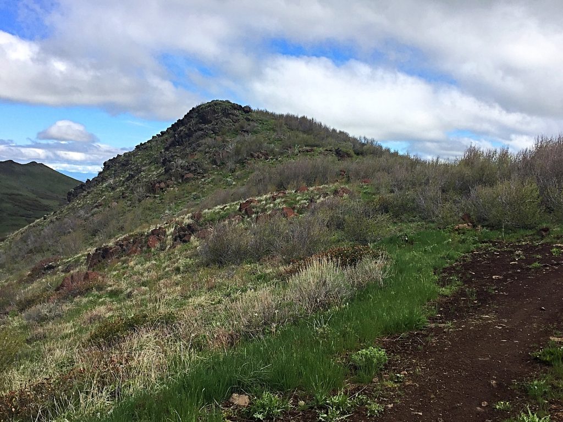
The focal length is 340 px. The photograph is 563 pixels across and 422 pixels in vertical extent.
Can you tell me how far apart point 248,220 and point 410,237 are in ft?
32.4

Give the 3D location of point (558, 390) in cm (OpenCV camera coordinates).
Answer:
(256, 167, 314)

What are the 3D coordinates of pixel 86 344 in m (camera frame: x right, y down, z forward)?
(-4.12, 2.82, 7.13)

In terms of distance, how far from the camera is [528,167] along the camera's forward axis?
1384cm

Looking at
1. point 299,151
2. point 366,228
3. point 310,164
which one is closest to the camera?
point 366,228

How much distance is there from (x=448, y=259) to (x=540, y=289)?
2.92m

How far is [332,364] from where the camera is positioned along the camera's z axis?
12.3 feet

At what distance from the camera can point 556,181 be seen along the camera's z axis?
1178cm

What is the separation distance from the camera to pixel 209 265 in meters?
14.7

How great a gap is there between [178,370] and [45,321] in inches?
419

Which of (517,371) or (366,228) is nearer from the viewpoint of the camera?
(517,371)

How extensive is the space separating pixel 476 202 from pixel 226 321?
10.6 metres

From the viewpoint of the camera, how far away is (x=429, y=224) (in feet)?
43.5

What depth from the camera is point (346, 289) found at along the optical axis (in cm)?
664

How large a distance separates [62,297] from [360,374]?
14780mm

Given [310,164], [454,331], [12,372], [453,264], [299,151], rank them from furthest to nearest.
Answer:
1. [299,151]
2. [310,164]
3. [453,264]
4. [12,372]
5. [454,331]

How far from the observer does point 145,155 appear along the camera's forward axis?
54.5 meters

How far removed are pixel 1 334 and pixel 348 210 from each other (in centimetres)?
1305

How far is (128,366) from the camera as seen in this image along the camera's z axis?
4.59m

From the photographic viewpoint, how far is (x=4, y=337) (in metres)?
8.77

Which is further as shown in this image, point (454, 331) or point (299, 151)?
point (299, 151)

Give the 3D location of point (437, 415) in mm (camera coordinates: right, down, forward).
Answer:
(1385, 1814, 3008)

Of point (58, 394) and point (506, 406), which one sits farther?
point (58, 394)
